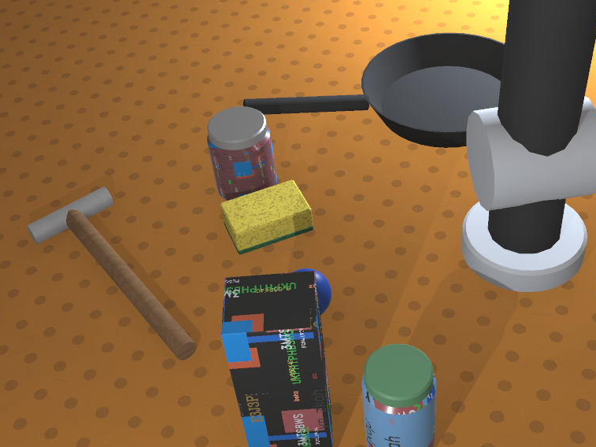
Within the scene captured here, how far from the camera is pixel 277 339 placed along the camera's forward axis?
71.7 centimetres

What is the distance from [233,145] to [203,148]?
0.172m

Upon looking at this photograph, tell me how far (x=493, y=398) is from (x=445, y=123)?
0.450 m

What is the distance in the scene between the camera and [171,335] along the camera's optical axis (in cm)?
94.4

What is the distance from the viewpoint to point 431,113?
121.7cm

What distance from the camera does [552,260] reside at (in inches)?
37.61

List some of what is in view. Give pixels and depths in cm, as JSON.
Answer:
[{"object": "jar", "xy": [399, 402], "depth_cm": 75.3}, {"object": "pan", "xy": [417, 88], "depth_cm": 126.4}, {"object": "sponge", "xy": [267, 216], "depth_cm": 104.9}]

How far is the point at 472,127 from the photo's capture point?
3.032 ft

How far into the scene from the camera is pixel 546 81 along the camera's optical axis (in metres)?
0.800

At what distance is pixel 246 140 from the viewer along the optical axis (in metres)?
1.051

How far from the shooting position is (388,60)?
1274 mm

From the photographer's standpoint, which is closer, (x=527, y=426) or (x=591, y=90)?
(x=527, y=426)

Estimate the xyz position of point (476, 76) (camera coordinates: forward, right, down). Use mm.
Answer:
(1271, 262, -215)

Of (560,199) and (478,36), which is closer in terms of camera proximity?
(560,199)

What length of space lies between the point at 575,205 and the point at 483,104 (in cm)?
23.0

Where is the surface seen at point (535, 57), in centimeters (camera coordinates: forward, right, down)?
(78.5, 21.5, -15.1)

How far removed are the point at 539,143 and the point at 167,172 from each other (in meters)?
0.532

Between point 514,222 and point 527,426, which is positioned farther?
point 514,222
